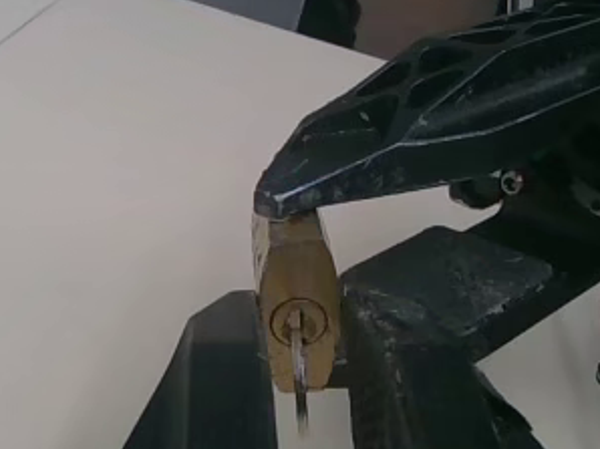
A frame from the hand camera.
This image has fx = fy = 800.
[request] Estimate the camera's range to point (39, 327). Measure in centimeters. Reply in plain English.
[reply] Point (39, 327) lies at roughly 29 centimeters from the camera.
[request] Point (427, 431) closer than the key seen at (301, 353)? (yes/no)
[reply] yes
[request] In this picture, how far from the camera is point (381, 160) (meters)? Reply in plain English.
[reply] The depth of point (381, 160) is 0.11 meters.
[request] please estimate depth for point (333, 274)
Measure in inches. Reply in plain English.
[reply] From where the picture was taken, point (333, 274) is about 4 inches away.
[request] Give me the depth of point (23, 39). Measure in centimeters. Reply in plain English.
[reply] Point (23, 39) sits 46 centimeters from the camera.
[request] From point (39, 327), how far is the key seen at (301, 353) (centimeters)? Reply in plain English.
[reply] The real-world distance between point (39, 327) and the key seen at (301, 353) is approximately 21 centimeters.
